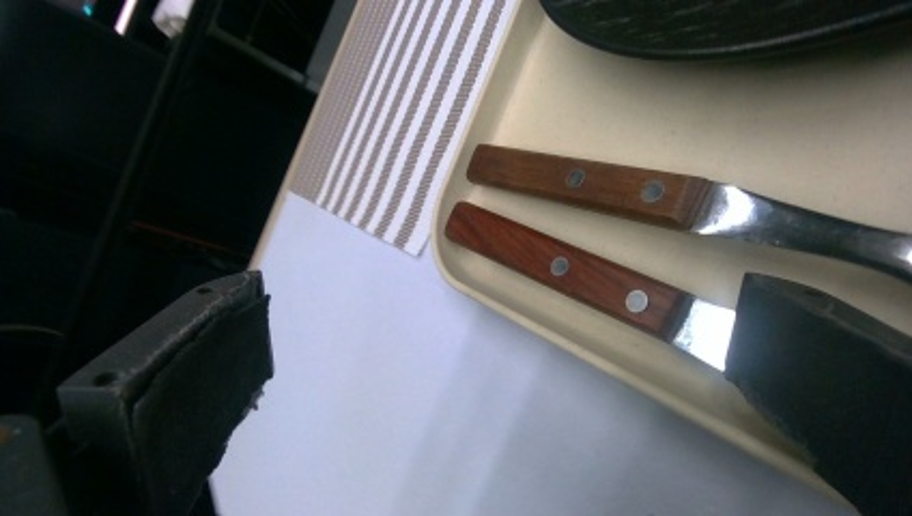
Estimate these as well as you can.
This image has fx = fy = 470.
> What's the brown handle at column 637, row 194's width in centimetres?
1.3cm
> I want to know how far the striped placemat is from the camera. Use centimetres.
28.2cm
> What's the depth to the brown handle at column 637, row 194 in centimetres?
12.0cm
